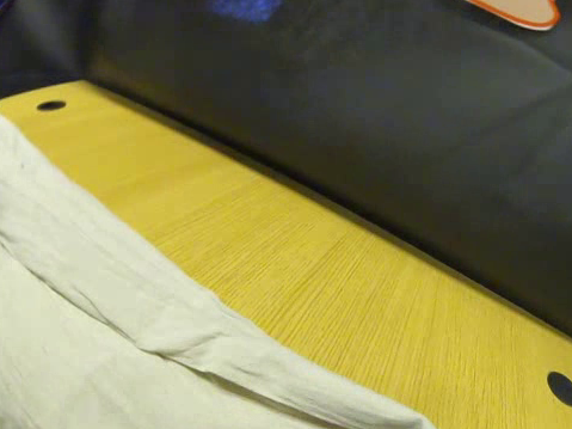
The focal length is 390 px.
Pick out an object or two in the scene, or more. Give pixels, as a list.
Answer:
- crumpled white cotton trousers (73,362)

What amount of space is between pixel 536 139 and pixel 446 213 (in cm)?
15.2

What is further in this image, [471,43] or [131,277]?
[471,43]

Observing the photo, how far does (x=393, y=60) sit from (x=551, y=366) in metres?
0.459

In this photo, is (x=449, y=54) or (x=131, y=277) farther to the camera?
(x=449, y=54)

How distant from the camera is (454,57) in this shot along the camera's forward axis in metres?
0.371

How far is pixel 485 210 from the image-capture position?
0.413 metres

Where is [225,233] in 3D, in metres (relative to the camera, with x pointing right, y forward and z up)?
(-0.062, 0.387, -0.019)

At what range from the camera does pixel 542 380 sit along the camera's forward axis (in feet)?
0.999

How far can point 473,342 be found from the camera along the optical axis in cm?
33.0

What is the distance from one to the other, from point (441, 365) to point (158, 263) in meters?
0.257

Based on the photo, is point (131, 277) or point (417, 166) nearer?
point (131, 277)

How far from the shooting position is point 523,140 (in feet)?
1.196

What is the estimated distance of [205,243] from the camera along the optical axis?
1.196ft

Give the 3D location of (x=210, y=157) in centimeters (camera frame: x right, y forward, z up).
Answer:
(-11.2, 53.7, 9.4)

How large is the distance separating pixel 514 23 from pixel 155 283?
44.3cm

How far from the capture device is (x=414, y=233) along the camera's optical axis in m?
0.472

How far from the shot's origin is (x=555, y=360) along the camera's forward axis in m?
0.349
